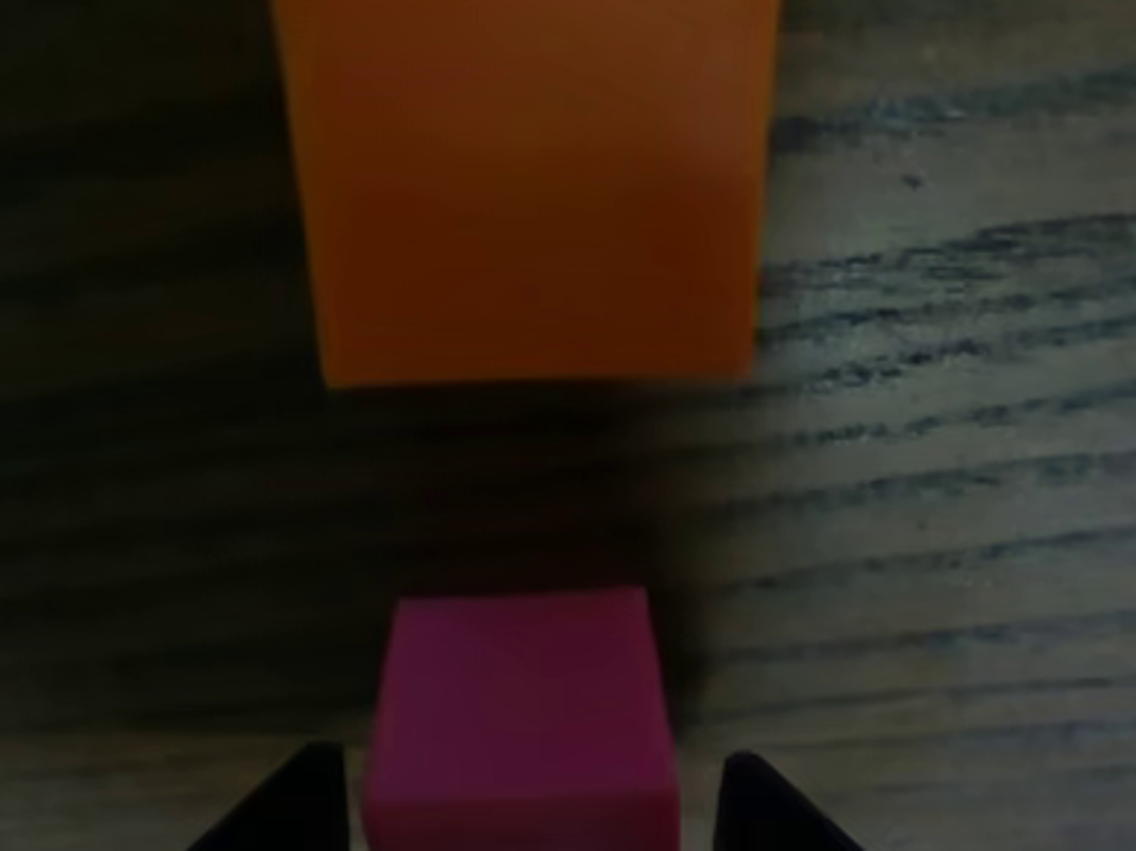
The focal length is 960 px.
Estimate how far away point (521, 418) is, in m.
0.088
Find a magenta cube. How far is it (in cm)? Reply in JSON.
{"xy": [518, 764], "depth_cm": 7.7}
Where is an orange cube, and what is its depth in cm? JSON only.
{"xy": [521, 148], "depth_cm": 4.9}
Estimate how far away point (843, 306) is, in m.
0.083
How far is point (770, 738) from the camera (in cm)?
10.7
